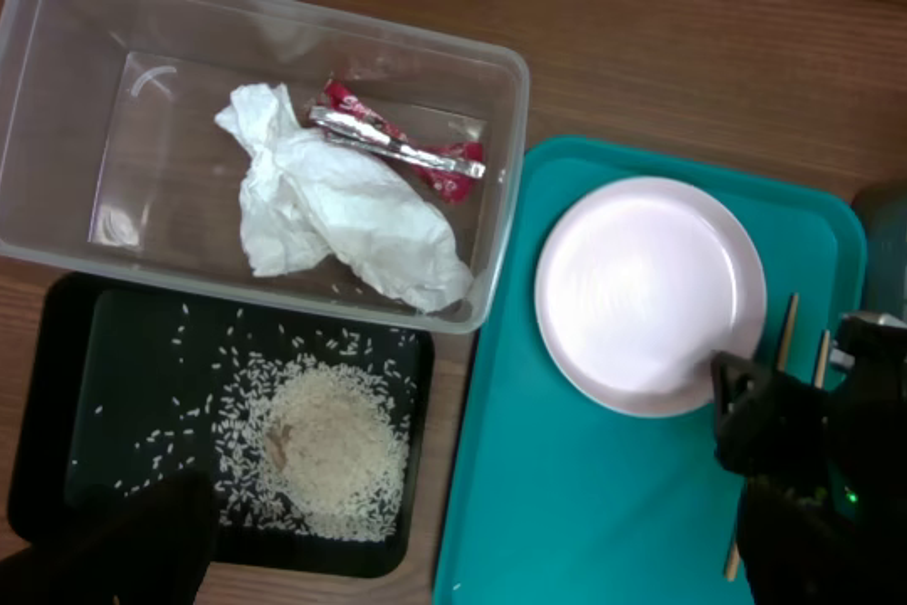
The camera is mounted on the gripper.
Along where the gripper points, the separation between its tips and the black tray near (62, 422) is 244mm.
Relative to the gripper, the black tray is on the left.
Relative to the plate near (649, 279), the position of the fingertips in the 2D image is lower.
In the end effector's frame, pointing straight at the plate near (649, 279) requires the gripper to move down.
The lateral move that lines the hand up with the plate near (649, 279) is 136mm right.
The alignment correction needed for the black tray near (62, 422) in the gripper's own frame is 306mm left and 179mm down.
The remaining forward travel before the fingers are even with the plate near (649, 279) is 338mm.
